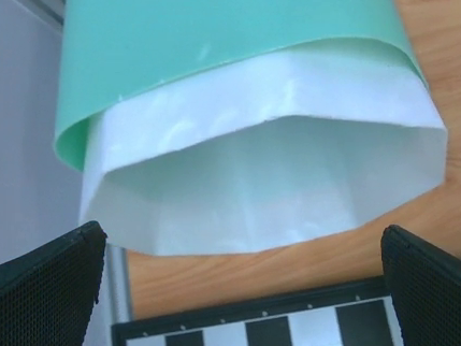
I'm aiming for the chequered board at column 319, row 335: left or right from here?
right
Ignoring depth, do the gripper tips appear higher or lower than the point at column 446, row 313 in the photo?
higher
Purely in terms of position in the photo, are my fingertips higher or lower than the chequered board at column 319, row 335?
higher
